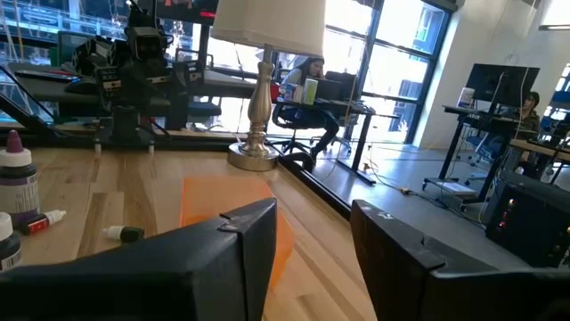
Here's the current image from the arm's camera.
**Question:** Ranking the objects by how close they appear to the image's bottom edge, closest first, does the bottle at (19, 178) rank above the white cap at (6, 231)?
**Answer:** No

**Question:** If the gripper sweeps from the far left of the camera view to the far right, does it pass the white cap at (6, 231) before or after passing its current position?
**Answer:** Before

